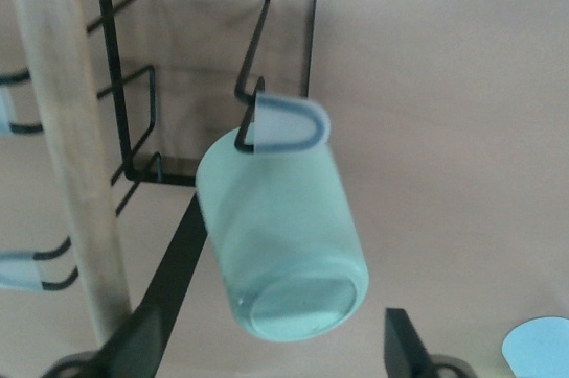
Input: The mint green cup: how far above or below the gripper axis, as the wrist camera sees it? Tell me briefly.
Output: 3.2 cm up relative to the gripper axis.
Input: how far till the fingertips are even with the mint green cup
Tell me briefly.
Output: 1.2 cm ahead.
